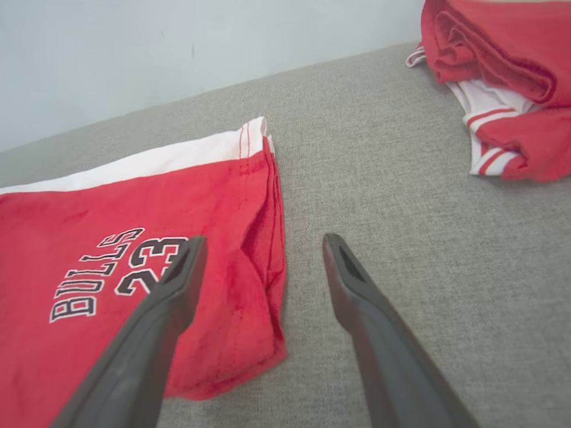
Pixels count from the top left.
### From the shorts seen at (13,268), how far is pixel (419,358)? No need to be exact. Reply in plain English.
The segment joining the shorts seen at (13,268) and pixel (419,358) has a length of 9 in.

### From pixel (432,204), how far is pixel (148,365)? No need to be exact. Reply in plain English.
The segment joining pixel (432,204) and pixel (148,365) has a length of 6 in.

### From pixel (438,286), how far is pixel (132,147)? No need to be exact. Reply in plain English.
The segment joining pixel (438,286) and pixel (132,147) has a length of 12 in.

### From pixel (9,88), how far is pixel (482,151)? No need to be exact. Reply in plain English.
The segment joining pixel (9,88) and pixel (482,151) has a length of 28 in.

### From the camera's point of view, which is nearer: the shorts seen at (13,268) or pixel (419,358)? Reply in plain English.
Between the shorts seen at (13,268) and pixel (419,358), the one closer to the camera is pixel (419,358).

